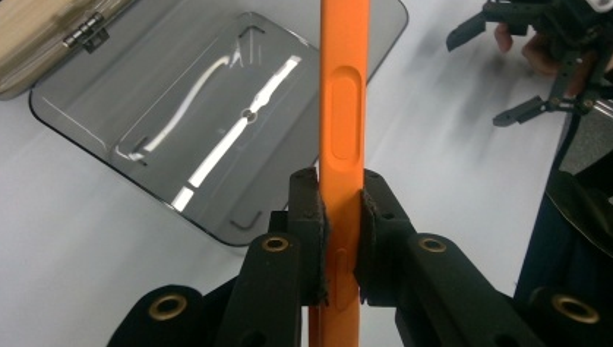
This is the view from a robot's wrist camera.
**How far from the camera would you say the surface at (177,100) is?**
From the viewpoint of this photo, the surface at (177,100) is 12.1 inches away.

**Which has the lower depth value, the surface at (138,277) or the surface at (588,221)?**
Looking at the surface at (138,277) and the surface at (588,221), the camera sits closer to the surface at (138,277).

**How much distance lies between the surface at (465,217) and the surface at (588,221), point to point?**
As the crow flies, the surface at (465,217) to the surface at (588,221) is 10.3 inches.

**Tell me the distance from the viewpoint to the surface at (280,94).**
The range from the camera to the surface at (280,94) is 12.7 inches.

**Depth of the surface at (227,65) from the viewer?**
The surface at (227,65) is at a depth of 12.9 inches.

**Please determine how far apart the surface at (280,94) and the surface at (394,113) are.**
Between the surface at (280,94) and the surface at (394,113), the distance is 4.8 inches.

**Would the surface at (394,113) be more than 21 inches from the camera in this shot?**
no

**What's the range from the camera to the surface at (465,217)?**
The estimated depth of the surface at (465,217) from the camera is 12.2 inches.

